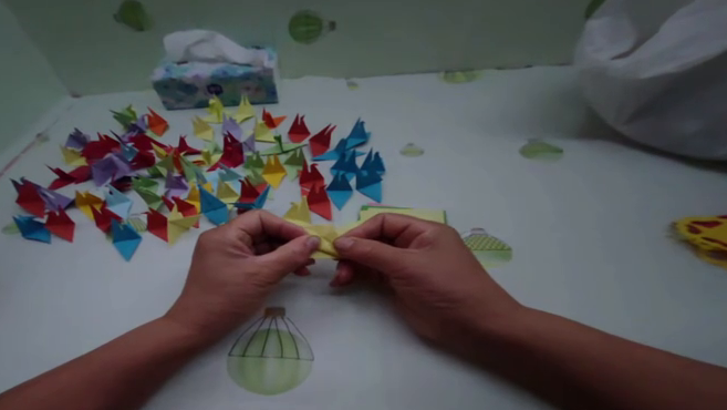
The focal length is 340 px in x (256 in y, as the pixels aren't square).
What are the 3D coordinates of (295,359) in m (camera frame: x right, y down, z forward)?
(-0.045, 0.145, 0.221)

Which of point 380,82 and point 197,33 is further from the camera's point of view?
point 380,82

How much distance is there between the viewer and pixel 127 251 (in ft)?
0.95

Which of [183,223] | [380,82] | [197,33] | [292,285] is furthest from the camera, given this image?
[380,82]

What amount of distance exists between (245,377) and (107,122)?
0.55 metres

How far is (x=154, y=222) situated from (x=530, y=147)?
0.43 metres

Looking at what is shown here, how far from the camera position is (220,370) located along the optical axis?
20.7 centimetres

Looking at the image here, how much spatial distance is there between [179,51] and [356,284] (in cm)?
49.7

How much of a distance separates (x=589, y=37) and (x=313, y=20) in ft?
1.10

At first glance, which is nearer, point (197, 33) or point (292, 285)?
point (292, 285)

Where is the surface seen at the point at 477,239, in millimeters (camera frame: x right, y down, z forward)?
(98, 43, 336)

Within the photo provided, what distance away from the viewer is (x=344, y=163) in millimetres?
402

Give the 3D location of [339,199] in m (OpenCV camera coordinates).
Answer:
(-0.026, -0.007, 0.371)

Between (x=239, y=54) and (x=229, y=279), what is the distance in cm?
46.6

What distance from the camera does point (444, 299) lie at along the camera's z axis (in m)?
0.20

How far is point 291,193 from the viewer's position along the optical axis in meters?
0.38

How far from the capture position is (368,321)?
0.827 ft

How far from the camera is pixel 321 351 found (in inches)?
8.96

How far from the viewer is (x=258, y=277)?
203mm

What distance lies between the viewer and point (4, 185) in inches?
14.36

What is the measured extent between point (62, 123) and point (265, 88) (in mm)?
327

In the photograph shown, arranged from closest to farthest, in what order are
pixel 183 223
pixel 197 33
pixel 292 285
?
1. pixel 292 285
2. pixel 183 223
3. pixel 197 33
